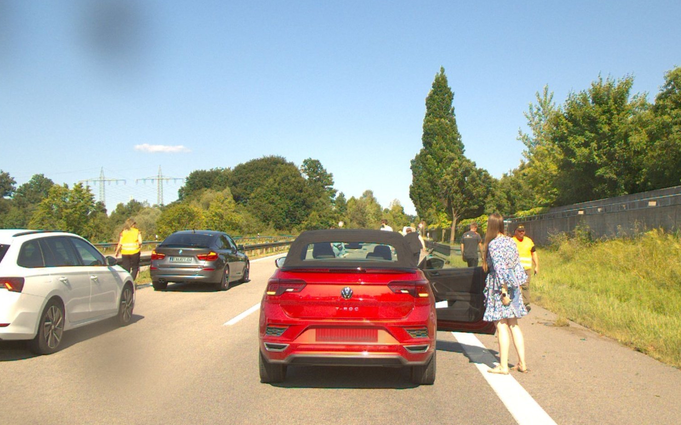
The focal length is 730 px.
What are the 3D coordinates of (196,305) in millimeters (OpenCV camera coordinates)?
(-2967, 1840, 15337)

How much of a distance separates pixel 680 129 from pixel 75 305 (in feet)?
56.9

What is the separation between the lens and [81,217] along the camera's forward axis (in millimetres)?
72845

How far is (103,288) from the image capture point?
1077cm

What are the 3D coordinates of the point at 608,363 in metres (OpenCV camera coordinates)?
(3.19, 1.72, 8.56)

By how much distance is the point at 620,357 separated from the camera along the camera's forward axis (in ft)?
29.8

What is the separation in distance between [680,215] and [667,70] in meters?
4.48

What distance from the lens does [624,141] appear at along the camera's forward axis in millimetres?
28681

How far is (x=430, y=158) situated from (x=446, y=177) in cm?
1096

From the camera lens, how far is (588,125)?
97.0 ft

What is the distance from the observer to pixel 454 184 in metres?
53.8

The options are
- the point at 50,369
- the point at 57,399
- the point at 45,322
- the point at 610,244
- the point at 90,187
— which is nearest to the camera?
the point at 57,399

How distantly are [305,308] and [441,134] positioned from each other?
5794cm

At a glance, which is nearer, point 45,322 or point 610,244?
point 45,322

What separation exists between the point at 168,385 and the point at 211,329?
4303 millimetres

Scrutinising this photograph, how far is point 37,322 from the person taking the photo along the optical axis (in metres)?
8.71

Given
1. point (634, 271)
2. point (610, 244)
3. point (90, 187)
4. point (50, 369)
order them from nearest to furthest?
point (50, 369)
point (634, 271)
point (610, 244)
point (90, 187)

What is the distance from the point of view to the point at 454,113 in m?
65.3

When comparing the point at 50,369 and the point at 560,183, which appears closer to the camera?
the point at 50,369

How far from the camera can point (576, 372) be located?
8.00m

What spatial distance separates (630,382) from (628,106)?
957 inches

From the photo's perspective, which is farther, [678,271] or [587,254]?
[587,254]

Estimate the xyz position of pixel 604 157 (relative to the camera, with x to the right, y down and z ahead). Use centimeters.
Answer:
(1091, -217, 2984)
